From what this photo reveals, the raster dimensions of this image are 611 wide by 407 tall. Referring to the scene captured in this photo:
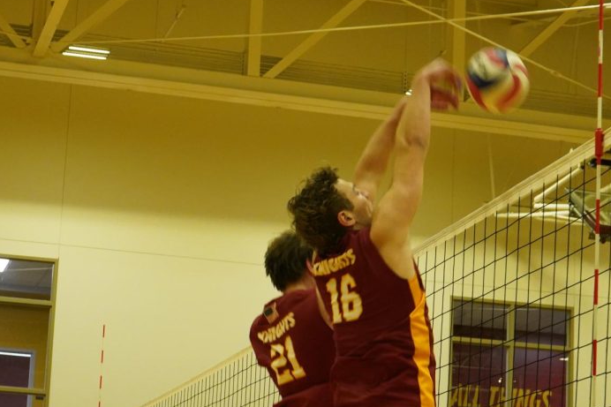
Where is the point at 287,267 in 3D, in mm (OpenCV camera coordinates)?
(-85, 303, 5620)

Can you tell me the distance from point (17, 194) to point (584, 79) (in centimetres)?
1061

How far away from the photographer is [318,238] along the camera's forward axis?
454 centimetres

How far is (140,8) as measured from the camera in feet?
68.9

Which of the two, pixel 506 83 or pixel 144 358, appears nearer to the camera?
pixel 506 83

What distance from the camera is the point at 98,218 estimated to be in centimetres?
2022

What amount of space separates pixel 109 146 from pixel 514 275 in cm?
727

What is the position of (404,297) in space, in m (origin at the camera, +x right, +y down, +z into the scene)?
(0.37, 0.35, 4.44)

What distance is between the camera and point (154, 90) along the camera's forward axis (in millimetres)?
19092

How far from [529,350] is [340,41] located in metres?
6.53

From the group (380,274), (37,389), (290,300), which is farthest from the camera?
(37,389)

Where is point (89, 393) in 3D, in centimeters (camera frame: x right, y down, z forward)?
(-357, 314, 1956)

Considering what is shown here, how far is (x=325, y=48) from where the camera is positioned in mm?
21810

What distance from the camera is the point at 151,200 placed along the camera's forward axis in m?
20.5

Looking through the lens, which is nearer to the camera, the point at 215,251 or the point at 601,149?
the point at 601,149

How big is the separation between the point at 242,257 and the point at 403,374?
16.4 metres

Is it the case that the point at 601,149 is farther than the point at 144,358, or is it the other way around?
the point at 144,358

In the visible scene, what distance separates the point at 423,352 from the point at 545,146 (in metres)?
18.1

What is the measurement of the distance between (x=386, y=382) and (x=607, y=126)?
58.6 feet

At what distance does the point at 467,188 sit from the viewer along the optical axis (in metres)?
21.9

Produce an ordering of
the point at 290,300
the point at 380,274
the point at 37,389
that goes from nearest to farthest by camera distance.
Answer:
the point at 380,274, the point at 290,300, the point at 37,389

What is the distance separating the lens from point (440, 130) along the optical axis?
70.4 ft

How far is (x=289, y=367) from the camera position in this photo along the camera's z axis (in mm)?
5417
